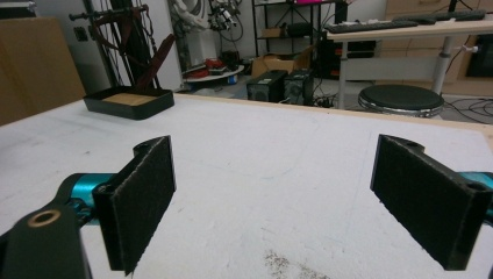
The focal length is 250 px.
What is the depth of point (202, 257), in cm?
20.0
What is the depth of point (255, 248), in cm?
20.3
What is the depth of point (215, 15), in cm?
310.8
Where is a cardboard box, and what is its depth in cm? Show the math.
Position in the image: (279, 61)
Endpoints: (252, 68), (310, 57)
Size in pixels = √((310 − 252)² + (68 − 57)²) = 59 px
Physical size ≈ 64.1 cm
Depth = focal length × physical size / size in pixels = 250 × 64.1 / 59 = 271.6 cm
